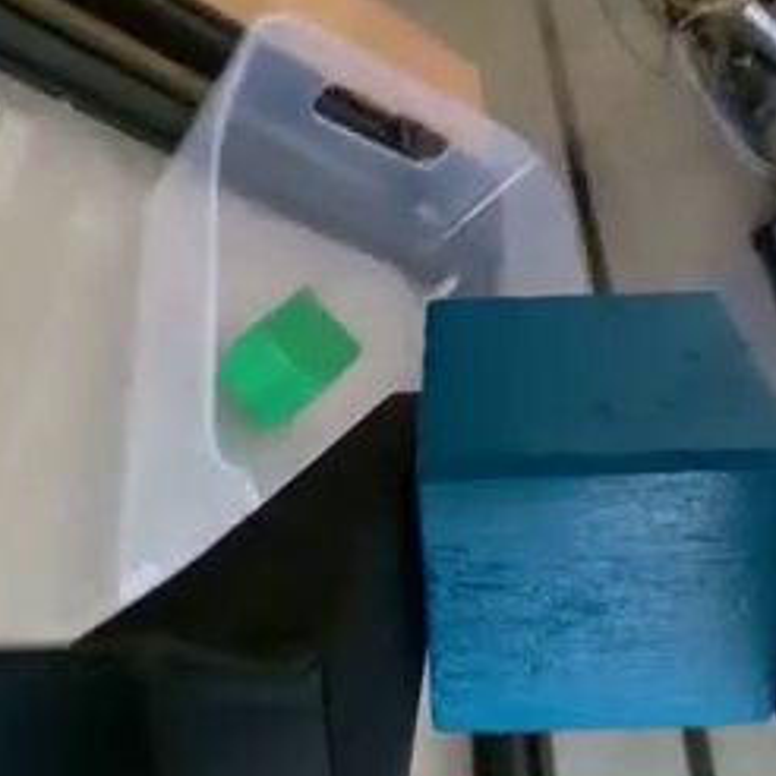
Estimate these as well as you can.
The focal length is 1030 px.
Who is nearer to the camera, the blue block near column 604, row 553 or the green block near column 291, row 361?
The blue block.
